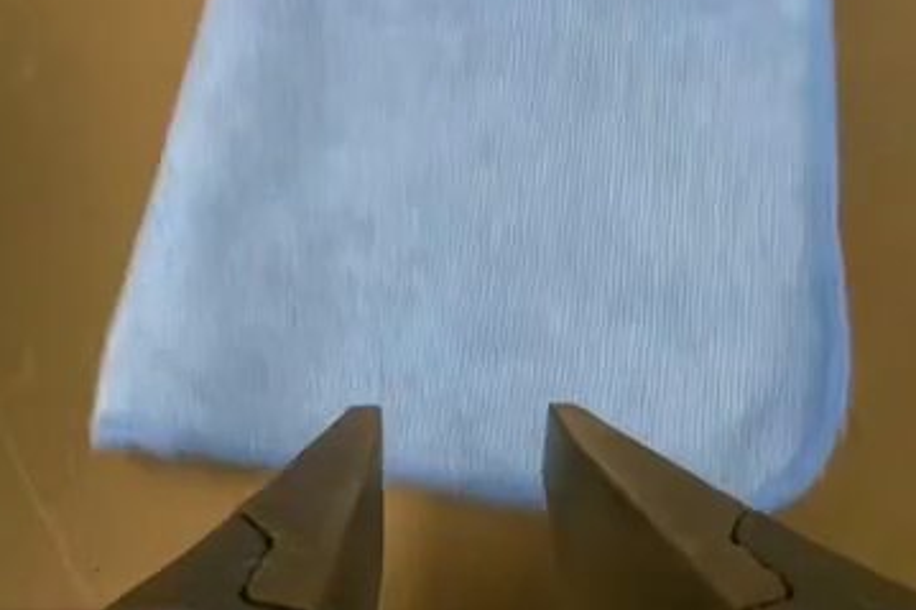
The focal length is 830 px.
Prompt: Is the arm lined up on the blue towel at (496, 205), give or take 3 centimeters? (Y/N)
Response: Y

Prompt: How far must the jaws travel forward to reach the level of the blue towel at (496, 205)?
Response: 7.7 centimeters

